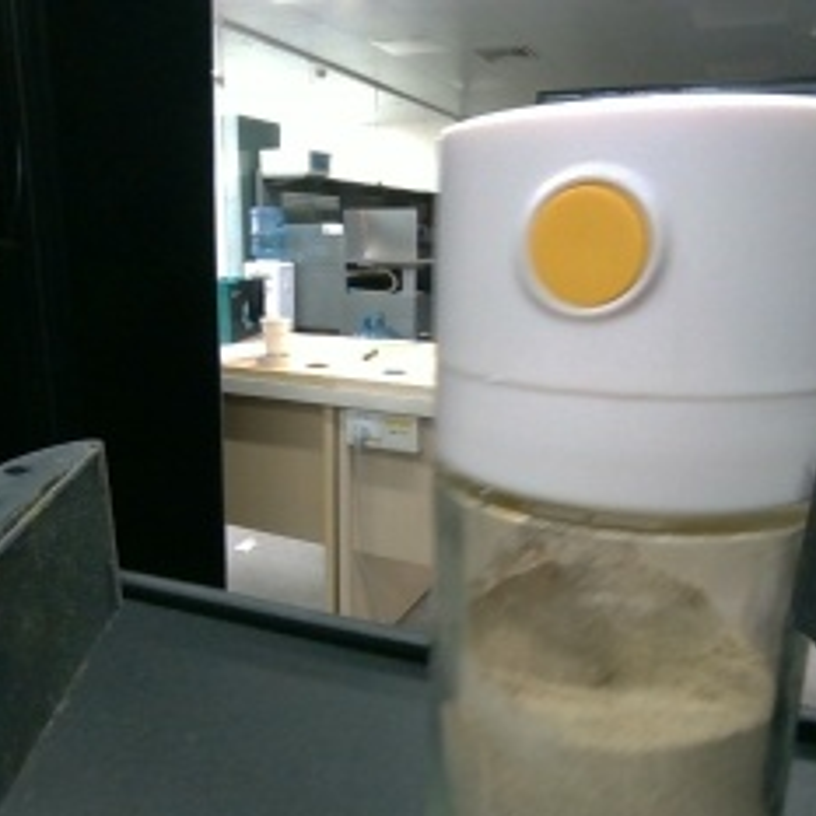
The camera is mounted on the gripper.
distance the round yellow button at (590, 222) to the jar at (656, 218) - 8 millimeters
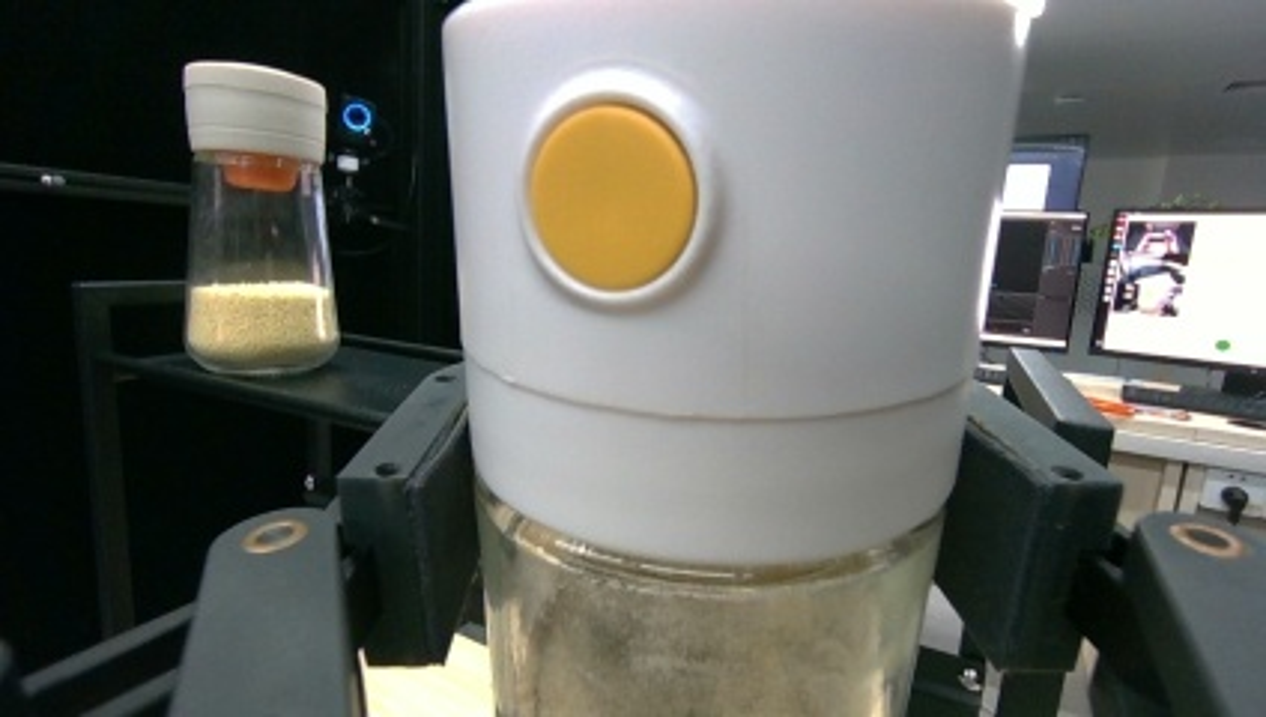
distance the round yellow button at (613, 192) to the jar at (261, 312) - 271 millimeters
